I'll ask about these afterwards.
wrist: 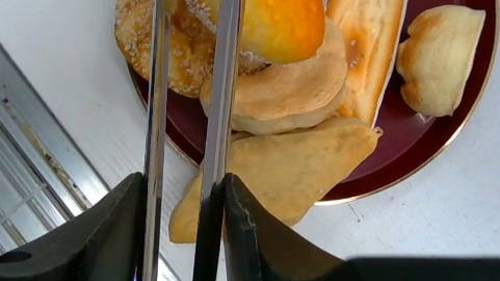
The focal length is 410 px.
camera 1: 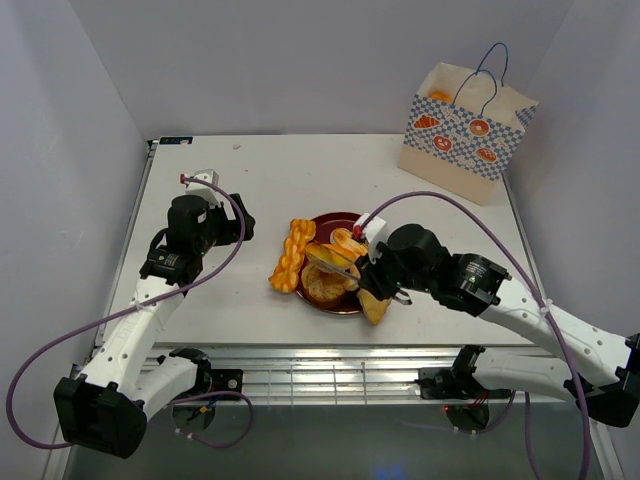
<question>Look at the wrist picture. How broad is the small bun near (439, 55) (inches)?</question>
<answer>2 inches</answer>
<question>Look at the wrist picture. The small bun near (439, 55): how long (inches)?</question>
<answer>3 inches</answer>
